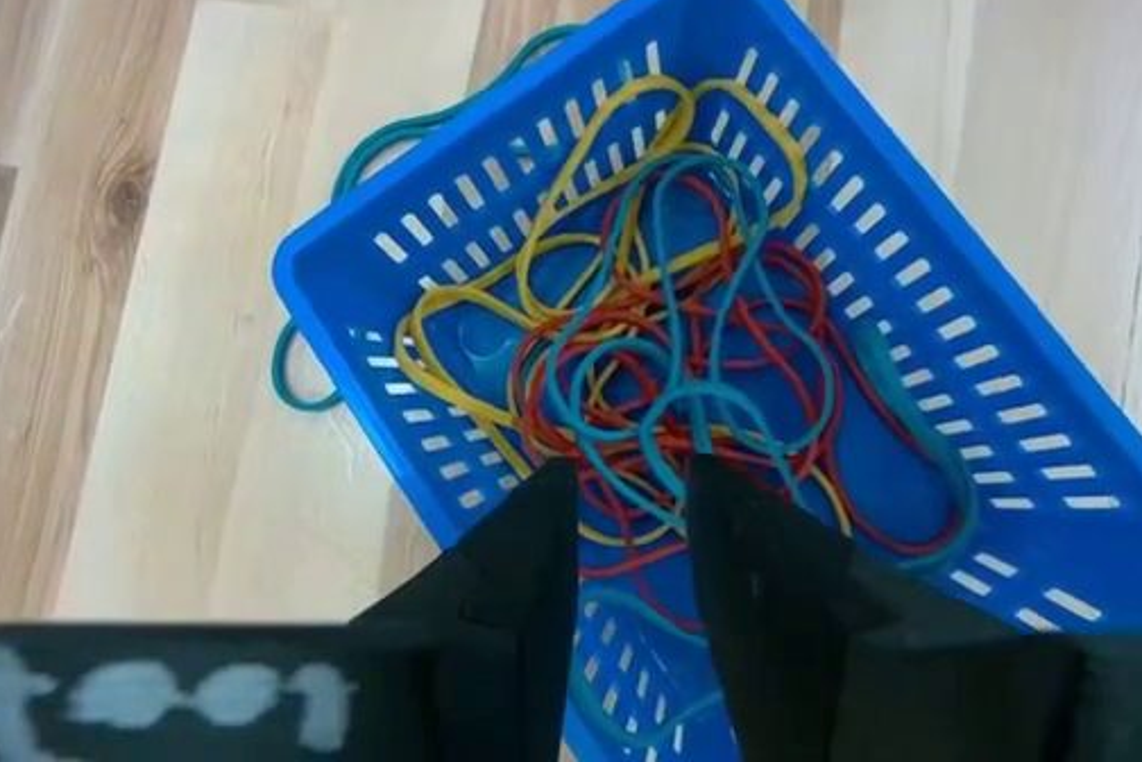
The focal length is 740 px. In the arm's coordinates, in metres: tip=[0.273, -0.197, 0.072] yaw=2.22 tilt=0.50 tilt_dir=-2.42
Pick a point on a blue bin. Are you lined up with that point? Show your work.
Blue bin: pixel (1097, 556)
Going straight down, the gripper lands at: (625, 484)
Gap right in the image ≈ 0.091 m
Gap up in the image ≈ -0.014 m
Image right, in the arm's axes = (cos(yaw), sin(yaw)) = (cos(2.22), sin(2.22)) = (-0.605, 0.797)
Image up, in the arm's axes = (-sin(yaw), cos(yaw)) = (-0.797, -0.605)
Move = gap right × image right + gap up × image up = 0.091 × (-0.605, 0.797) + (-0.014) × (-0.797, -0.605) = (-0.044, 0.081) m
New position = tip + move = (0.273, -0.197) + (-0.044, 0.081) = (0.229, -0.116) m
Distance to move = √((-0.044)² + 0.081²) = 0.092 m
Lined up (within 0.02 m)? 0.092 ≥ 0.02, so no
